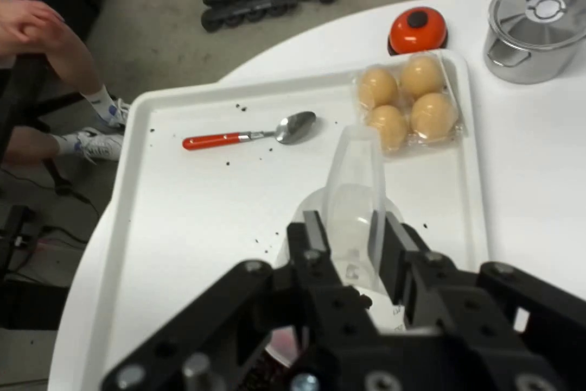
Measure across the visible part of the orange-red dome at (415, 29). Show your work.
Actual size ≈ 6.5 cm
Edges: (389, 34), (445, 25)
Size in the image = sqrt((445 - 389)^2 + (34 - 25)^2) = 57 px
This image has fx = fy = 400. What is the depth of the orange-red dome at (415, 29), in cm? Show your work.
Depth = focal length * actual size / size in the image = 400 * 6.5 / 57 = 45.6 cm
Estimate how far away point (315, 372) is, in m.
0.085
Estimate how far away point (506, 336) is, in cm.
8.7
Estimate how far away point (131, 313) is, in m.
0.493
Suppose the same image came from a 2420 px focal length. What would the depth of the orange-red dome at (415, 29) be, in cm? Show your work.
Depth = focal length * actual size / size in the image = 2420 * 6.5 / 57 = 276.0 cm
